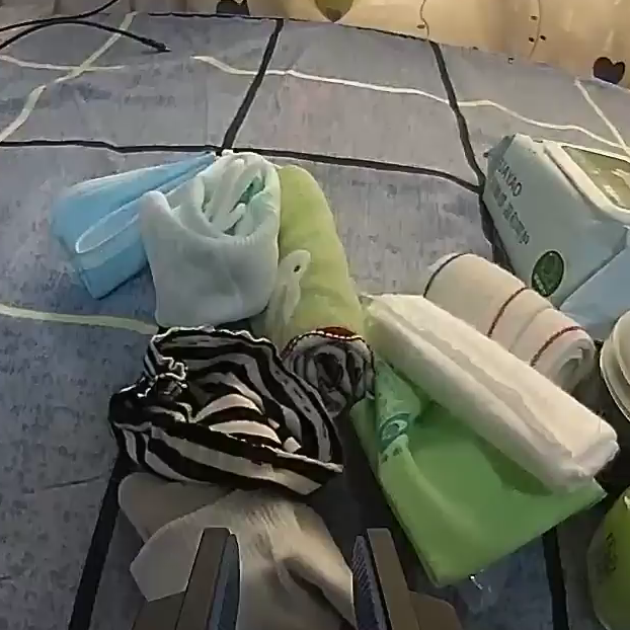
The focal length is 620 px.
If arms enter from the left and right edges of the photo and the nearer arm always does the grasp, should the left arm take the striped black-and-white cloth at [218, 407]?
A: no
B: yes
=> B
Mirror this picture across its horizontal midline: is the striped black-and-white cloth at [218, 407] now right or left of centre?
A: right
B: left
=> B
